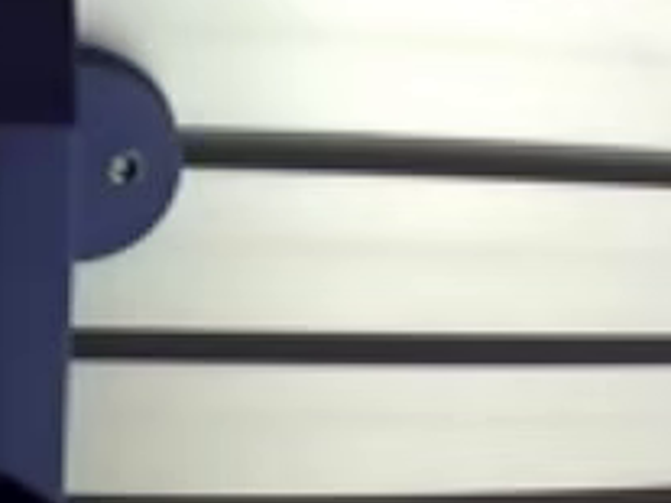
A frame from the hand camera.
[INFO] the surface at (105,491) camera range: 30.0 centimetres
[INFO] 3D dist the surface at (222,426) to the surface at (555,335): 8.6 centimetres
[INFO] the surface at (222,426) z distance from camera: 29.6 centimetres
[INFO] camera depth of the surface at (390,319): 28.8 centimetres
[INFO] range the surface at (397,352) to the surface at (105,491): 7.9 centimetres
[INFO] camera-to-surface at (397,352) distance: 29.8 centimetres
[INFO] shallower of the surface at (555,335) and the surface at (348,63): The surface at (348,63)
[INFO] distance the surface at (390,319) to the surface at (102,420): 7.2 centimetres
